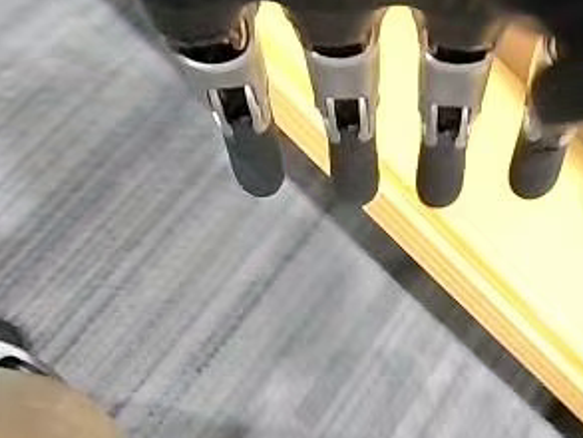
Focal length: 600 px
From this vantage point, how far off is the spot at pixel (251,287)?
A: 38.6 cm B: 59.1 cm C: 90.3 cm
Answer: B: 59.1 cm
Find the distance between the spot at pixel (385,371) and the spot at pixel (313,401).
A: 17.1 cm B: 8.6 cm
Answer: B: 8.6 cm
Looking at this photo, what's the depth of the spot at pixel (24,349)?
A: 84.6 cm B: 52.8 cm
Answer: B: 52.8 cm
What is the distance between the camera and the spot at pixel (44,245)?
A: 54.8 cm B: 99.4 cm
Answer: A: 54.8 cm
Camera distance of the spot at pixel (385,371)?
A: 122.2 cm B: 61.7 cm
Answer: B: 61.7 cm
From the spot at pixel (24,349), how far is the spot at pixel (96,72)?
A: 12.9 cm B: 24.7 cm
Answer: B: 24.7 cm
